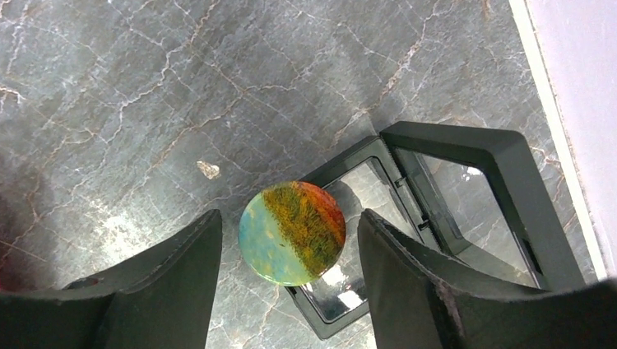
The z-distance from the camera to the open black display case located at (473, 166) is 100 millimeters.
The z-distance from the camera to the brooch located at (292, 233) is 141 millimeters.
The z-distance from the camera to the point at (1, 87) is 128 millimeters.
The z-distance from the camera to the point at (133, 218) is 146 millimeters.
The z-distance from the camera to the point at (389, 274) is 101 millimeters.
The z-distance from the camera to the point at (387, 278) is 104 millimeters.
